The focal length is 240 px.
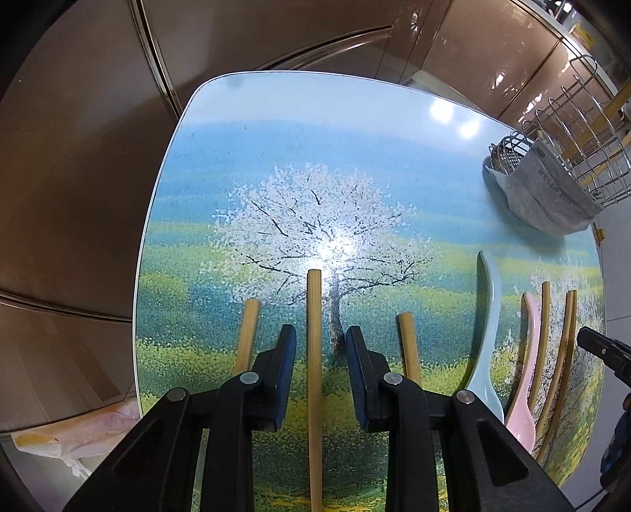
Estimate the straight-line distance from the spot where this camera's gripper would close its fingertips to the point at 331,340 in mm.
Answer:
8

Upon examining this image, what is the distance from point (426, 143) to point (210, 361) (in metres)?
0.231

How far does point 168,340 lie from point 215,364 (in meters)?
0.033

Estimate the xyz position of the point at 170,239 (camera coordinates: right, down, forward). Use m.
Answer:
(-0.095, -0.018, 0.133)

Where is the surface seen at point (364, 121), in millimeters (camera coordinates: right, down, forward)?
(37, -123, 175)

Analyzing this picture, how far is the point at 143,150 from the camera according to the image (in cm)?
17.8

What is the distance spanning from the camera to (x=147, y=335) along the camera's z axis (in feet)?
0.383

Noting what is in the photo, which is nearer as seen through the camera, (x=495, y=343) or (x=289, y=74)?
(x=495, y=343)

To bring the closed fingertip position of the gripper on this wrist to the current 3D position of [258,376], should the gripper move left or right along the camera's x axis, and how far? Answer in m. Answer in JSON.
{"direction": "left", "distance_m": 0.021}

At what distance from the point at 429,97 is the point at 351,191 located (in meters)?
0.178

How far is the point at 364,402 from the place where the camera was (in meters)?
0.071

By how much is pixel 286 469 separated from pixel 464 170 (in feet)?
0.871

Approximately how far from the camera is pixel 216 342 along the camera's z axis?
123mm

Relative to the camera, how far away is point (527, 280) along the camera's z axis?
0.523 ft

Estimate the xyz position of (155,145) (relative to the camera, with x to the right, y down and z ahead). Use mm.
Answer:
(-174, -129, 189)

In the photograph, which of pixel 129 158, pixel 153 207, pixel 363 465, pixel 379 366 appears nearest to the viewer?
pixel 379 366

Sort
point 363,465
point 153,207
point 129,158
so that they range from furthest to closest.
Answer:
1. point 129,158
2. point 153,207
3. point 363,465

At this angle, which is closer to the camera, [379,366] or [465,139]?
[379,366]

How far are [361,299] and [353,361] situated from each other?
0.048 m

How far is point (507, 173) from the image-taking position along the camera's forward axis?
0.501ft

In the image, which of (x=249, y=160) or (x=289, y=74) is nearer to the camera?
(x=249, y=160)

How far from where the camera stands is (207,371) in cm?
11.8

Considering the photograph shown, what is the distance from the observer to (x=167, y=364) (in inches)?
4.52

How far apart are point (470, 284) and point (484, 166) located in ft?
0.426

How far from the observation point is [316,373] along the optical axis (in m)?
0.123

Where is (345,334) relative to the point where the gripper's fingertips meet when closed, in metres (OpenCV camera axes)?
(0.015, 0.003, 0.002)

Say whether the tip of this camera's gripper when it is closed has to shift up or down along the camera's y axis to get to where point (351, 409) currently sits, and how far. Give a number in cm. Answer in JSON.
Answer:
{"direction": "down", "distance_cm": 4.6}
